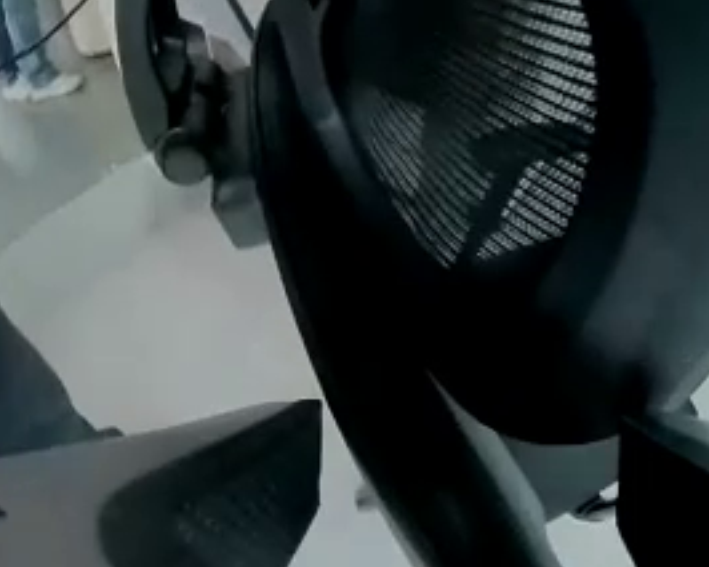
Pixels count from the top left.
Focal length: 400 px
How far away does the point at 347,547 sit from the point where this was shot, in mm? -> 914 mm
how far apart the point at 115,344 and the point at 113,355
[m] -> 0.034 m
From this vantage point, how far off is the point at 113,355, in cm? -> 119.7 cm
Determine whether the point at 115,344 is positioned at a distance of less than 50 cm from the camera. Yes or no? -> No
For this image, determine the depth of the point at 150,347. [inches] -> 47.4 in
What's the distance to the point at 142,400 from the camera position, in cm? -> 112.5 cm
